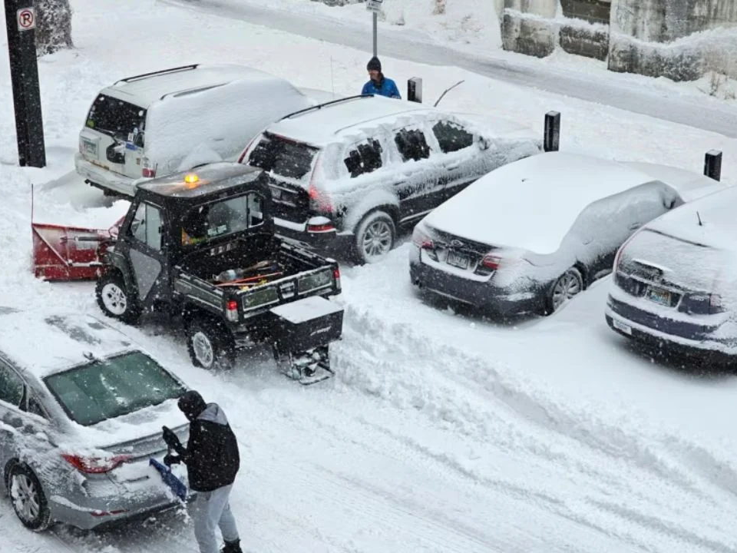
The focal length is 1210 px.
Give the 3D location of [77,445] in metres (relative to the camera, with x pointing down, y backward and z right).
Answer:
(1.21, -8.66, -2.10)

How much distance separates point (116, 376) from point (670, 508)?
438 cm

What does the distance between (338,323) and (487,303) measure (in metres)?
1.64

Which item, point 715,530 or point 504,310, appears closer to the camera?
point 715,530

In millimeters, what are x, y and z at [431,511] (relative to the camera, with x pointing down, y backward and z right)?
(1823, -9353, 485)

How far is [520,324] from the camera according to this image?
1221cm

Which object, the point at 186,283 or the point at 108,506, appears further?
the point at 186,283

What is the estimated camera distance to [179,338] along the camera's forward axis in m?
12.5

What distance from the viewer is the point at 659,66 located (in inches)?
823

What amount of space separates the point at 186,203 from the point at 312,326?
1755mm

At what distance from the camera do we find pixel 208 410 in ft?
27.5

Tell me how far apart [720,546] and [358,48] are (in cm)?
1628

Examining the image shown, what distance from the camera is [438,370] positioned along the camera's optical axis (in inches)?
444

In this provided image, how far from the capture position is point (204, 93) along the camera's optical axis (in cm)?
1585

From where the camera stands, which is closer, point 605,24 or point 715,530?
point 715,530

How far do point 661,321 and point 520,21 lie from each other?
1335 centimetres

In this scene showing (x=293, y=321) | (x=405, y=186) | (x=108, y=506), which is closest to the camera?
(x=108, y=506)

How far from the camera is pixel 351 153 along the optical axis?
45.4 ft

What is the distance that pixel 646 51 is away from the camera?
2104cm

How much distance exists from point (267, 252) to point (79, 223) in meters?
3.22

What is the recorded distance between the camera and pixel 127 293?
40.8ft

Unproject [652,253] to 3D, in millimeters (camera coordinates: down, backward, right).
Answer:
(-210, -11201, 2631)

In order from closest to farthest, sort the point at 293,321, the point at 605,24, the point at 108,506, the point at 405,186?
1. the point at 108,506
2. the point at 293,321
3. the point at 405,186
4. the point at 605,24
